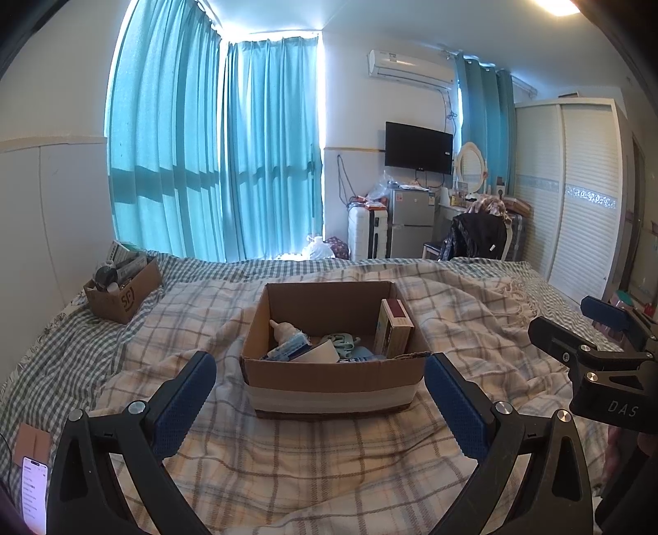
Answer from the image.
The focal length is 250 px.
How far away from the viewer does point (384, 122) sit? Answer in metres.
1.98
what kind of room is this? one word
bedroom
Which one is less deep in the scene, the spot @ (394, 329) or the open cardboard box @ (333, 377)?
open cardboard box
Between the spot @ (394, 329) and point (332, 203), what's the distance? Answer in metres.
2.16
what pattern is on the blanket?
plaid checks
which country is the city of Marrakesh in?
Marrakesh is in Morocco.
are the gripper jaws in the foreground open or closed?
open
